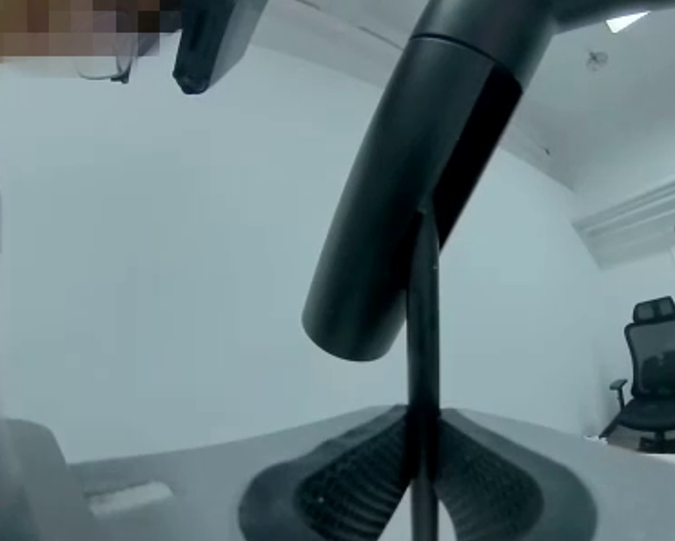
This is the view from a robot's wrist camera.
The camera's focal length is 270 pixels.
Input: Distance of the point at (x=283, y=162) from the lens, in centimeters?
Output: 115cm
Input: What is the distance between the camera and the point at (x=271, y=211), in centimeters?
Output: 107cm
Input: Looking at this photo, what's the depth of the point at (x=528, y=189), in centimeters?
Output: 186cm
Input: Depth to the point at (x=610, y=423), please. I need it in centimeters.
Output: 154cm
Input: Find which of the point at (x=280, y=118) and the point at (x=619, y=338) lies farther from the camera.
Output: The point at (x=619, y=338)
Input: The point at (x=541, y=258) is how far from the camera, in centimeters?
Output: 166cm
